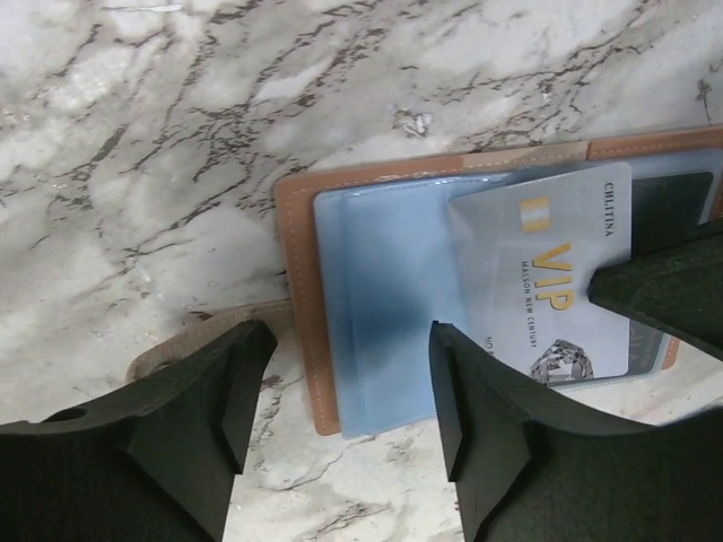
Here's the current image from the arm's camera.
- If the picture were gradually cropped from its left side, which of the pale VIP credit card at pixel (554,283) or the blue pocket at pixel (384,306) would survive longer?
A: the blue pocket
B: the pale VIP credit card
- B: the pale VIP credit card
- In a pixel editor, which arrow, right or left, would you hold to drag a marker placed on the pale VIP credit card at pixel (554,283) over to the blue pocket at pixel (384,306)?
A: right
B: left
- B: left
